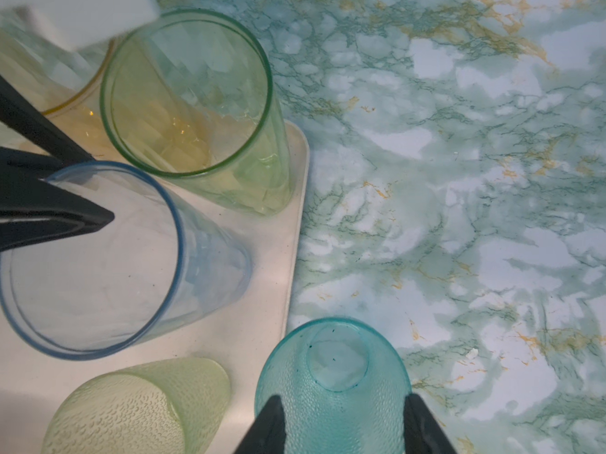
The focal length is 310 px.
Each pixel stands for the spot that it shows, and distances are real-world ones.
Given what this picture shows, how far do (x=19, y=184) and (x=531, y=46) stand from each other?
1.355ft

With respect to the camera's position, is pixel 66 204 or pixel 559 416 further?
pixel 559 416

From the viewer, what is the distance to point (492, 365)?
24.6cm

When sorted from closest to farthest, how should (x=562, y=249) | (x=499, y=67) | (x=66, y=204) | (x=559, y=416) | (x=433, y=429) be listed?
(x=433, y=429) < (x=66, y=204) < (x=559, y=416) < (x=562, y=249) < (x=499, y=67)

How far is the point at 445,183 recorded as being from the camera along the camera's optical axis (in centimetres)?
28.1

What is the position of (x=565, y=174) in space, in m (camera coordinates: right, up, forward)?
(0.252, 0.047, 0.271)

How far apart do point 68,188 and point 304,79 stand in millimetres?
226

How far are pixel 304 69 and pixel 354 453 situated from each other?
0.997 ft

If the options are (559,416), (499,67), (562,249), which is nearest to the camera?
(559,416)

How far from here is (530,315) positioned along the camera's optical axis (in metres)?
0.251

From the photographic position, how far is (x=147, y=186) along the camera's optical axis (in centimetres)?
15.3

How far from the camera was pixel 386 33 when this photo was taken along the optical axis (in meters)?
0.316

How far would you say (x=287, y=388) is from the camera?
0.509ft

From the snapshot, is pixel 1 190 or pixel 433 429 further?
pixel 1 190

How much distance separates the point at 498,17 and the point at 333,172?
0.773 ft

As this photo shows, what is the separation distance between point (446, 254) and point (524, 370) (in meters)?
0.112

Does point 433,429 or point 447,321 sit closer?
point 433,429

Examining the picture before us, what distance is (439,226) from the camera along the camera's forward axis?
27.3cm

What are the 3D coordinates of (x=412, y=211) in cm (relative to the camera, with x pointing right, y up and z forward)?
(10.3, 1.3, 27.8)

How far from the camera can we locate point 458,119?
0.291 meters

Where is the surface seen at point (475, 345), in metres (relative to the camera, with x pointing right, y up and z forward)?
(0.151, -0.097, 0.251)

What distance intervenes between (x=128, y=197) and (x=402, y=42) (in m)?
0.289

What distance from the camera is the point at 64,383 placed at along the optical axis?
27.6 centimetres
